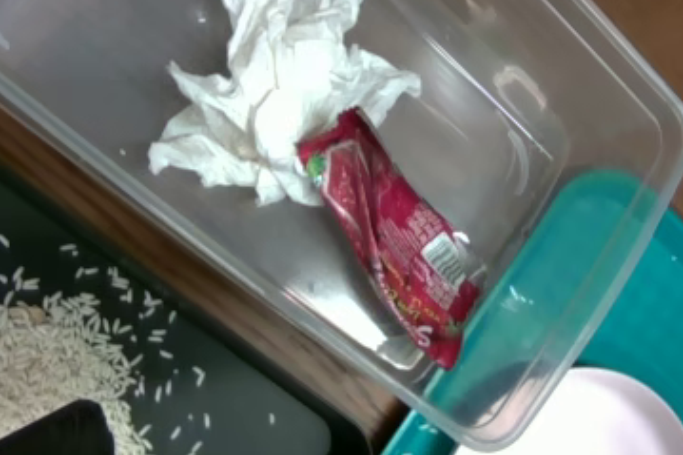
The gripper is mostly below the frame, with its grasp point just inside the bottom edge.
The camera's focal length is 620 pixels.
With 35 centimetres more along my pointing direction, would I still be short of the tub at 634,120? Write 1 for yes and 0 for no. 0
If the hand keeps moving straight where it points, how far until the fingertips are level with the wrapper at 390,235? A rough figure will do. 8 inches.
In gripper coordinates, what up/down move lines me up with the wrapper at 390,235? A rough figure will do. Down 3 inches.
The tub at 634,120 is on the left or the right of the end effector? Right.
